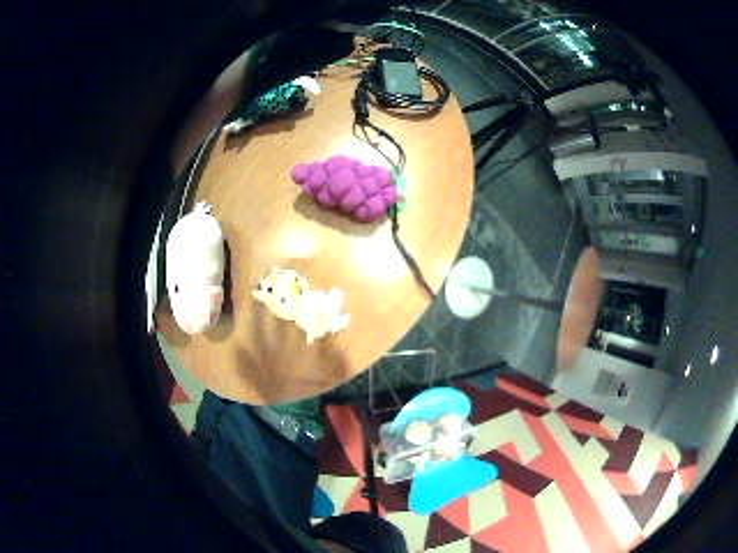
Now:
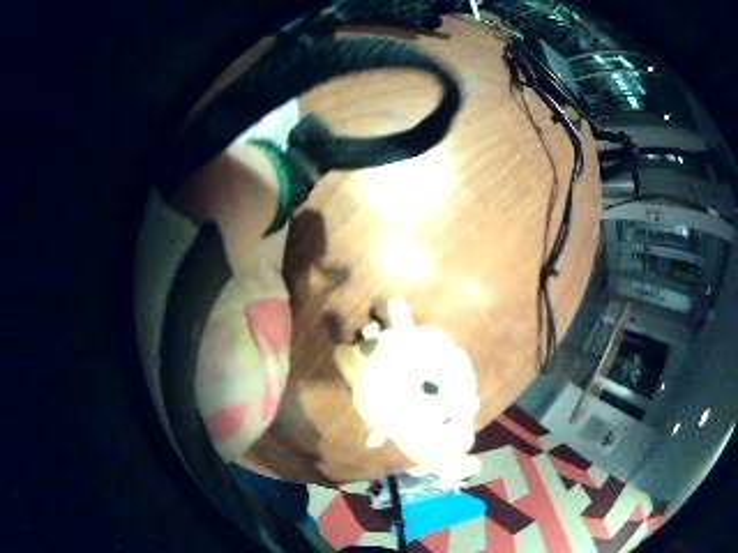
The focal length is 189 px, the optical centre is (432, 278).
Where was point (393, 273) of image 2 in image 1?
[300, 246]
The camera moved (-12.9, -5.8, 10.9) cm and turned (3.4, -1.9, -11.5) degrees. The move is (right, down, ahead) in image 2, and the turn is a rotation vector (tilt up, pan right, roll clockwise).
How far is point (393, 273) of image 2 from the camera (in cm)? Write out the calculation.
Match in image 1: (300, 246)
Lens distortion: too large to triangulate
Depth by eye ≈ 10.0 cm
